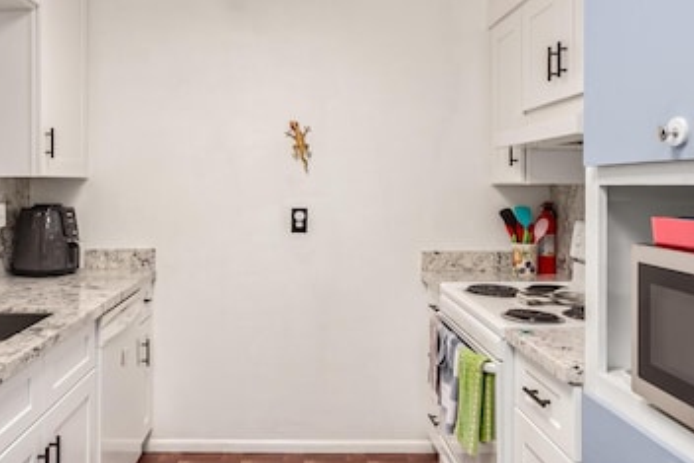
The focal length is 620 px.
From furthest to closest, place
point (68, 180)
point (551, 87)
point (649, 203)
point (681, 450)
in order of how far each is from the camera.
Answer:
1. point (68, 180)
2. point (551, 87)
3. point (649, 203)
4. point (681, 450)

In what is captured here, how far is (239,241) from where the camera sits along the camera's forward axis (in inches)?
120

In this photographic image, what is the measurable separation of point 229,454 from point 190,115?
1.67 m

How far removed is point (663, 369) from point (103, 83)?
266 centimetres

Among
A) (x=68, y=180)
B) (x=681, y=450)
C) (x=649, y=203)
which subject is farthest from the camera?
(x=68, y=180)

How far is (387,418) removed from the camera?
10.3 ft

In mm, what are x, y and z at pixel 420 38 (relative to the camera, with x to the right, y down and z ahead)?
(351, -945, 3040)

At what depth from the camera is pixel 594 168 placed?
142 cm

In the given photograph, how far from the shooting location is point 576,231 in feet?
8.06

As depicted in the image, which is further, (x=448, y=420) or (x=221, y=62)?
(x=221, y=62)

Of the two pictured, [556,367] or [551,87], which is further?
[551,87]

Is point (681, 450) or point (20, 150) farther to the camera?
point (20, 150)

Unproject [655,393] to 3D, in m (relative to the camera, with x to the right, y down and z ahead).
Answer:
(0.55, 0.29, 1.21)

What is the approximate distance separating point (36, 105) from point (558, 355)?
208 centimetres

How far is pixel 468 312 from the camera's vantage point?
7.71 ft

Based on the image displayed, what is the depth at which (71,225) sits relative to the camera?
279 centimetres

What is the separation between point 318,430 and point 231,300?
2.52 ft

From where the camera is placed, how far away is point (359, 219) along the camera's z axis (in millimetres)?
3078

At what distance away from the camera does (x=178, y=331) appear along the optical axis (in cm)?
304

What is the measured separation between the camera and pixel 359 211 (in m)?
3.07

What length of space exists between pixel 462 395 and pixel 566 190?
1.29 metres

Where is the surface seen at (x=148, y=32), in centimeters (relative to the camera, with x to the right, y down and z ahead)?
(-98, -98, 293)

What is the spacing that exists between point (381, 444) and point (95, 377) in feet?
4.98
